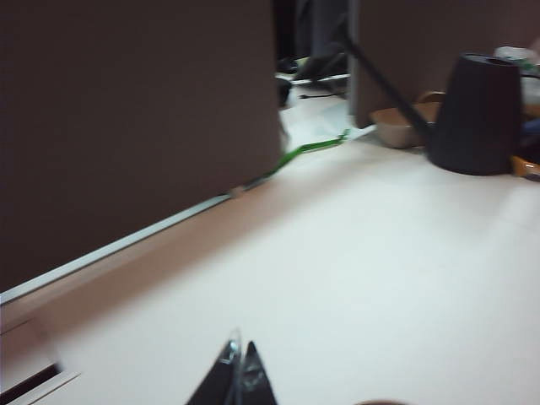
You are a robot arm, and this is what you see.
Query: What's the distance to the dark tapered container from the camera position?
Result: approx. 23.2 inches
Query: What's the distance to the shallow bowl from the camera position?
Result: approx. 27.7 inches
Query: real length of the dark tapered container?
Result: approx. 7.2 inches
